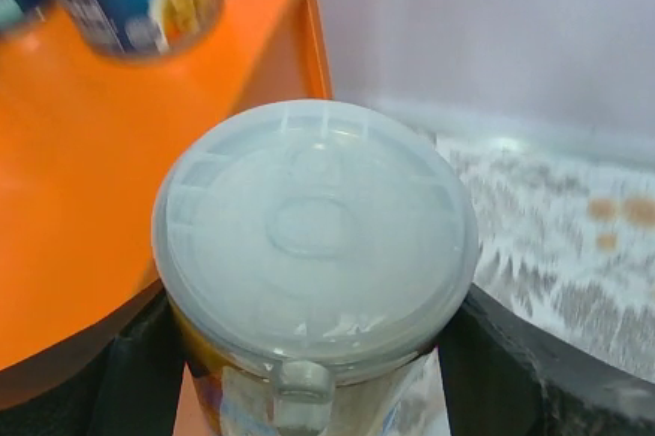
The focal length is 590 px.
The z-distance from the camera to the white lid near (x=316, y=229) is 4 inches.
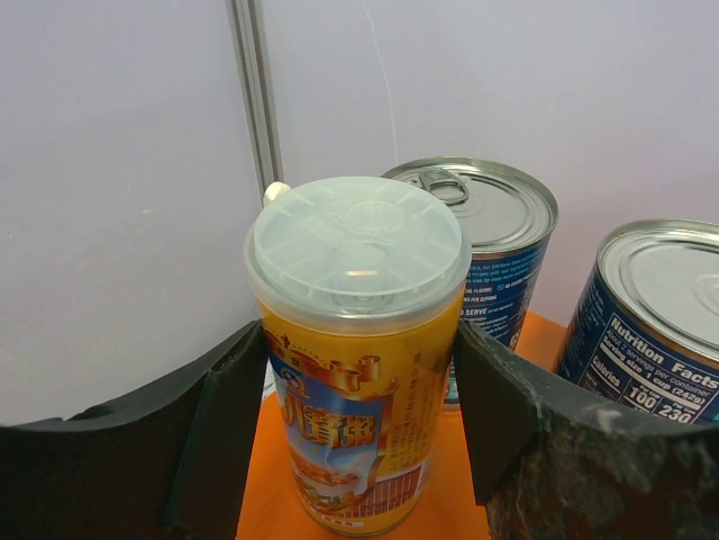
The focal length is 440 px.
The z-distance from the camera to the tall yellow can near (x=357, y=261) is 4 inches.
